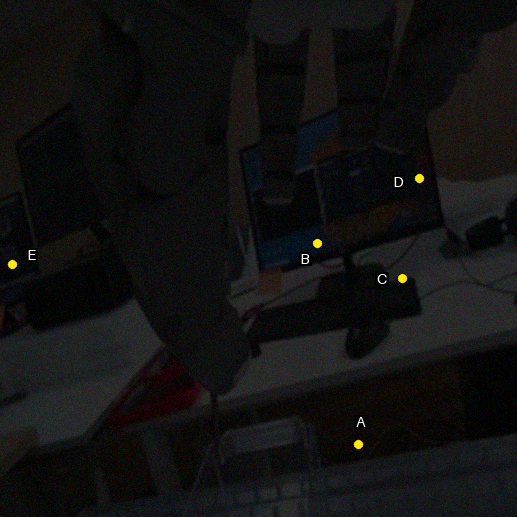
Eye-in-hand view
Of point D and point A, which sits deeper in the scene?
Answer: Point A.
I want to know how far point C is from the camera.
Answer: 87.1 centimetres.
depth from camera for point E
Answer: 147.4 centimetres.
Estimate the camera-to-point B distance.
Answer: 95.9 centimetres.
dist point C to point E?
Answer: 167.4 centimetres.
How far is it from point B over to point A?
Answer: 95.2 centimetres.
